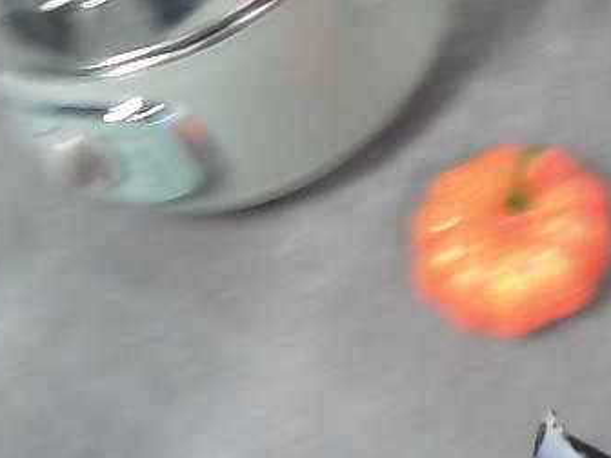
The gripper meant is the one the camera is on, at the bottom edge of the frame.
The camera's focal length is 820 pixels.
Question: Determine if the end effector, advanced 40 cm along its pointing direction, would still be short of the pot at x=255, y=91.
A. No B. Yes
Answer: A. No

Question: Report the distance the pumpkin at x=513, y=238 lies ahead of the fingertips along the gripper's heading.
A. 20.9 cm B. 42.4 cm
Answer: A. 20.9 cm

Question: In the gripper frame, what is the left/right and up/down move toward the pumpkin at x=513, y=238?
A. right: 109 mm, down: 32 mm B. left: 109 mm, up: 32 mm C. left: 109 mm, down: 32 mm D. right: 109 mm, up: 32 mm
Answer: A. right: 109 mm, down: 32 mm

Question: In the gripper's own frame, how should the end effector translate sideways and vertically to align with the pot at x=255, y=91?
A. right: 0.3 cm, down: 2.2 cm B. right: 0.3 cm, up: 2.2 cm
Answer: B. right: 0.3 cm, up: 2.2 cm

